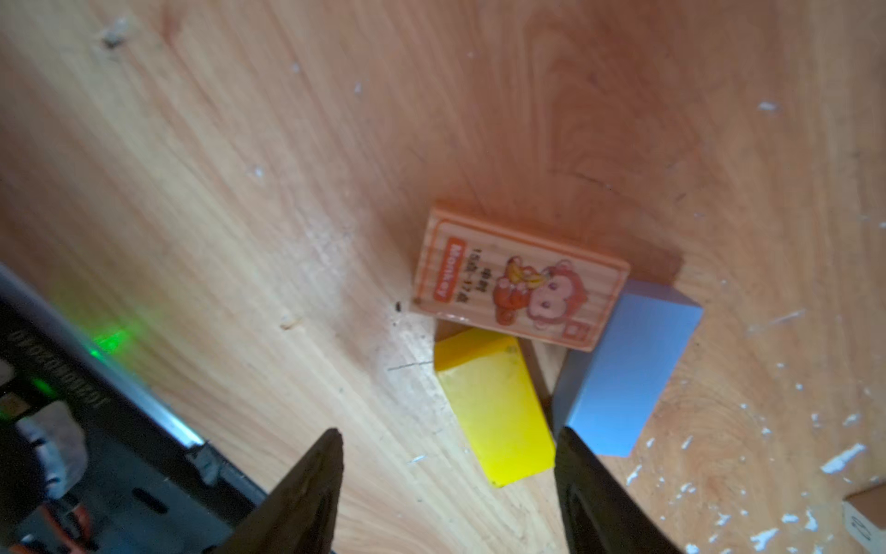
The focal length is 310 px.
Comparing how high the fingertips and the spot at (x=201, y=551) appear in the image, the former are higher.
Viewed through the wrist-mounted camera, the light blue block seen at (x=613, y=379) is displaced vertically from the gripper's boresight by 1.0 centimetres up.
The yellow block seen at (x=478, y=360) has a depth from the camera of 9.9 centimetres.
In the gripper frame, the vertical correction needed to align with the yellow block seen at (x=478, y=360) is 1.8 centimetres up.
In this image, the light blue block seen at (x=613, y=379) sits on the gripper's right.
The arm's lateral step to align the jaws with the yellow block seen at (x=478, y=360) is 0.9 centimetres right.
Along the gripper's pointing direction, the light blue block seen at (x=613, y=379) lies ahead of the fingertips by 1.5 centimetres.
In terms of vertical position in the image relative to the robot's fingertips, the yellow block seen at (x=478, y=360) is further up.
